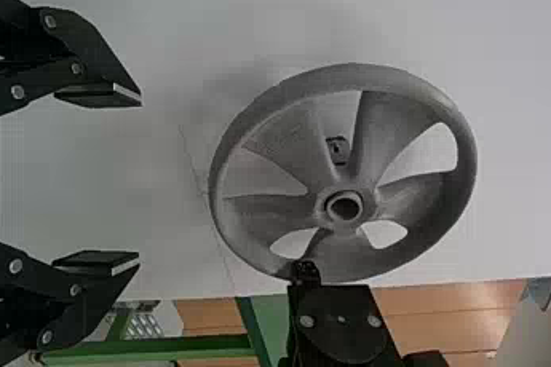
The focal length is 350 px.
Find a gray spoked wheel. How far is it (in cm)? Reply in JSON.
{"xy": [425, 211], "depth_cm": 40.5}
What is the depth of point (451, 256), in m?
0.571
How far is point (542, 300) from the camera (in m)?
1.538
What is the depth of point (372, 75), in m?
0.261
